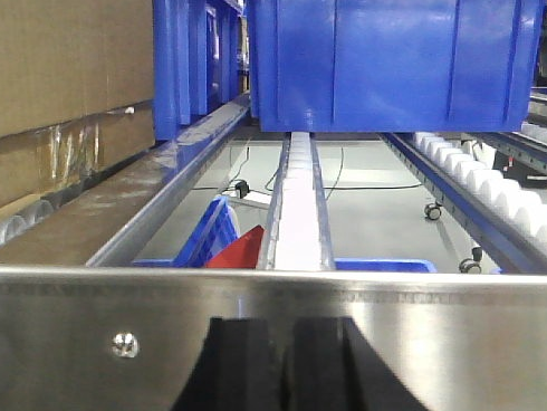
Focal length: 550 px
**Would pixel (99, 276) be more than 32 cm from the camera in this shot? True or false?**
false

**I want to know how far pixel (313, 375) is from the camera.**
9.5 cm or so.

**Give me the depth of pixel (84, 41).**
I'd say 39.3 cm.

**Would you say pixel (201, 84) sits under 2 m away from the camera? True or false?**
true

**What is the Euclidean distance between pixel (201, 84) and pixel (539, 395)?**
Somewhere around 67.0 cm.

